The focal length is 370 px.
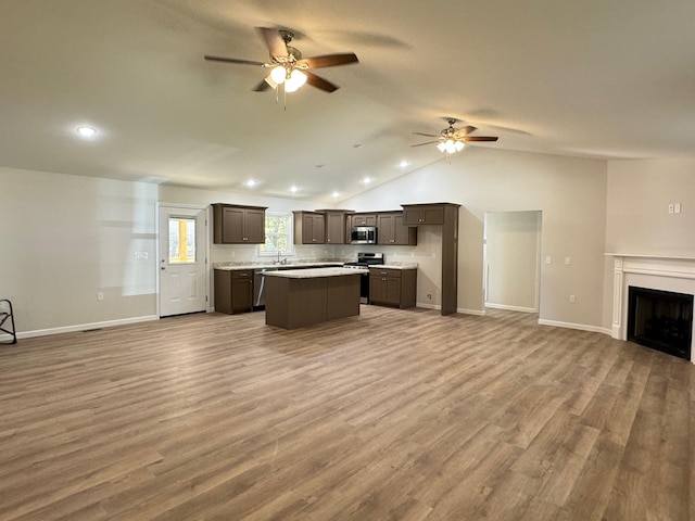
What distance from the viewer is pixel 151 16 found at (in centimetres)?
298

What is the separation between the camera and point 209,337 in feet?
18.6

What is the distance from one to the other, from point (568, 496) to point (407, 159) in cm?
654

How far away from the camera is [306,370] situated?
13.8 feet

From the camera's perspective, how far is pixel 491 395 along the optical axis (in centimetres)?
357

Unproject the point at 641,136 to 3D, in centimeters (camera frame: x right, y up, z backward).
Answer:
(314, 133, -397)

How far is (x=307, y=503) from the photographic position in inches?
82.2

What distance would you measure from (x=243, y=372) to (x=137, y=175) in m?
4.21

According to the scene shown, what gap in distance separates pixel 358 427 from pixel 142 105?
4151 millimetres

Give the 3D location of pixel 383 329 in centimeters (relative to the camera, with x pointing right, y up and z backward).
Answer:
(61, -116, -623)

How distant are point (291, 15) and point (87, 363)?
4387 millimetres

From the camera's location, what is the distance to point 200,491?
85.7 inches

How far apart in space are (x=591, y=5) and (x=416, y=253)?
6.92 metres

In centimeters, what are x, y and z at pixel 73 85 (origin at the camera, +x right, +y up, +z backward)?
(-274, 175, -371)

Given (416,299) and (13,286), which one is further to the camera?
(416,299)

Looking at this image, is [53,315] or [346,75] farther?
[53,315]

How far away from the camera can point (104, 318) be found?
20.6 feet

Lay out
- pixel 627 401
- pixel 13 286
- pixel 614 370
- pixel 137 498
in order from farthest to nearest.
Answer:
1. pixel 13 286
2. pixel 614 370
3. pixel 627 401
4. pixel 137 498

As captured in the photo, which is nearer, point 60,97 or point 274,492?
point 274,492

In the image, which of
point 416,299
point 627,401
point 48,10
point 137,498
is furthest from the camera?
point 416,299

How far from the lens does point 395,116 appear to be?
5.51 m

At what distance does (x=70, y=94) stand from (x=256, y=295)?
4725mm

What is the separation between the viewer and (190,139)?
526 cm
